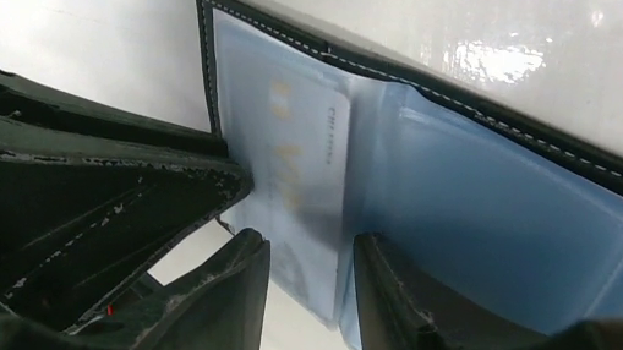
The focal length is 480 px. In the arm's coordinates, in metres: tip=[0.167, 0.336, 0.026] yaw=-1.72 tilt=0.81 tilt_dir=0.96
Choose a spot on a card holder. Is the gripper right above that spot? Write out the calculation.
Card holder: at (552, 233)
Going straight down, the gripper lands at: (326, 238)
Gap right in the image ≈ 0.061 m
Gap up in the image ≈ 0.030 m
Image right, in the arm's axes = (cos(yaw), sin(yaw)) = (cos(-1.72), sin(-1.72)) = (-0.149, -0.989)
Image up, in the arm's axes = (-sin(yaw), cos(yaw)) = (0.989, -0.149)
Move = gap right * image right + gap up * image up = 0.061 * (-0.149, -0.989) + 0.030 * (0.989, -0.149) = (0.021, -0.065) m
Goal = tip + move = (0.167, 0.336) + (0.021, -0.065) = (0.188, 0.271) m
Distance to move = sqrt(0.021^2 + (-0.065)^2) = 0.068 m
Lined up (within 0.02 m)? 0.068 >= 0.02, so no
